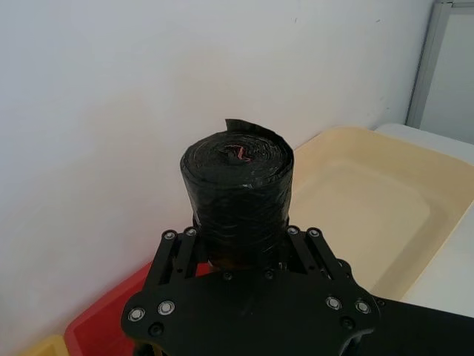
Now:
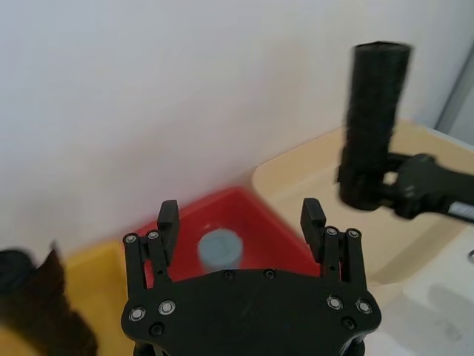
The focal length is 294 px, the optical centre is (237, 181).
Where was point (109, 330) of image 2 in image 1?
out of view
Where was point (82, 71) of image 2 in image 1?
out of view
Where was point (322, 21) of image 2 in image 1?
[243, 49]
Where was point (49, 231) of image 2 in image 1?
out of view
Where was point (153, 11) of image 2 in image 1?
[27, 90]
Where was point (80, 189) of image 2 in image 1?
out of view
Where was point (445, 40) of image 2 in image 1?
[391, 34]
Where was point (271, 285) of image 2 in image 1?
on the gripper
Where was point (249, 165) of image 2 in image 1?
hidden
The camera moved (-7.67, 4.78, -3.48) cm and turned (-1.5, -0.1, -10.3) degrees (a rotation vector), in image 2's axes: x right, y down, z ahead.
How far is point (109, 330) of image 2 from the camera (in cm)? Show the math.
In image 1: out of view, so can't triangulate
Estimated depth ~ 33.9 cm
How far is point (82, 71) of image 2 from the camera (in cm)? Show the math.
In image 1: out of view, so can't triangulate
Estimated depth ~ 26.3 cm
